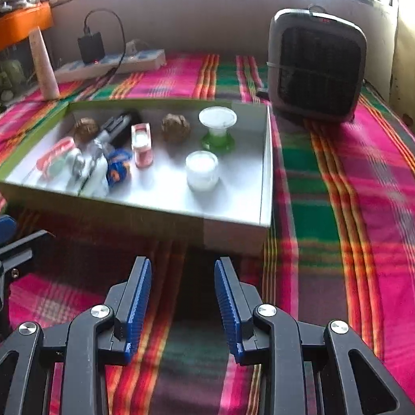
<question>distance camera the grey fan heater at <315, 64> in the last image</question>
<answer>around 20.6cm</answer>
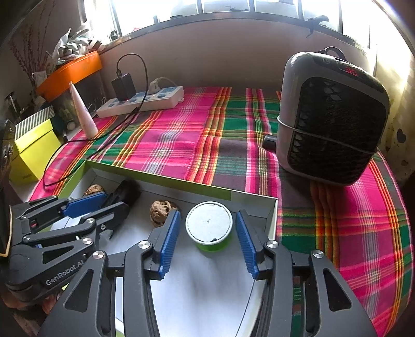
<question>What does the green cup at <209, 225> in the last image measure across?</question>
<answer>around 3.4cm</answer>
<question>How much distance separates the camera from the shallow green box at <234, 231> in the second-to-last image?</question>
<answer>around 13.7cm</answer>
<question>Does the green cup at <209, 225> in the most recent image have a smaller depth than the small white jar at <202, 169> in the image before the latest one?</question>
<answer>yes</answer>
